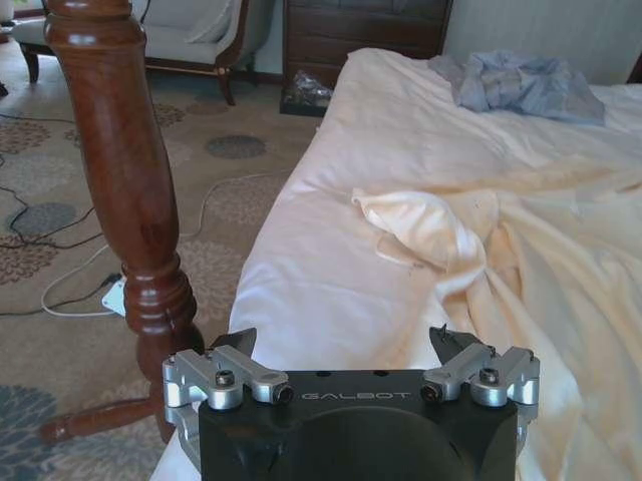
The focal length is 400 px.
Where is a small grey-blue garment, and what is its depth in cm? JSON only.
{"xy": [509, 80], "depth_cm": 101.5}
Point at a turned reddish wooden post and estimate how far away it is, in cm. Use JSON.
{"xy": [96, 40], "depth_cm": 36.7}
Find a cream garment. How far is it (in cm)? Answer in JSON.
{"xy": [543, 265], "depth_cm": 43.6}
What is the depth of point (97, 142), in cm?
42.2
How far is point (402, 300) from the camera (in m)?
0.40
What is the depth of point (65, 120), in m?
2.40
